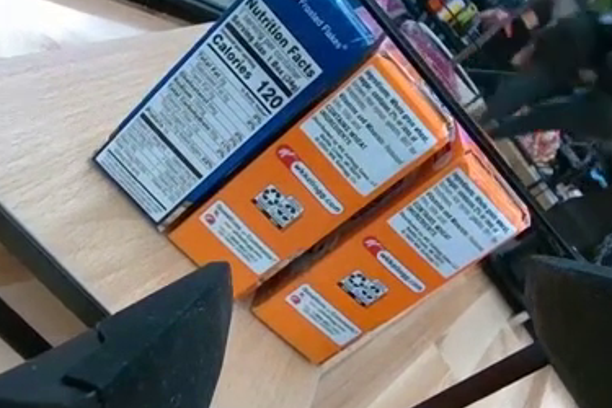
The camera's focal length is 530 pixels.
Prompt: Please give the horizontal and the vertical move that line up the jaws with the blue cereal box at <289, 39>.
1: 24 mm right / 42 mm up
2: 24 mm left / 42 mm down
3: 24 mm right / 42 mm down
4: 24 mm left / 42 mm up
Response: 4

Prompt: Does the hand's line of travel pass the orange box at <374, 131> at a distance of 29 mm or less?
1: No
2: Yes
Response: 2

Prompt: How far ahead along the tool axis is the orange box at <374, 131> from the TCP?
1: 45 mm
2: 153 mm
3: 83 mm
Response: 3

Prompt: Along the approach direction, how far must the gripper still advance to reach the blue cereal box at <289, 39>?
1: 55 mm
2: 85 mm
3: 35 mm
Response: 2

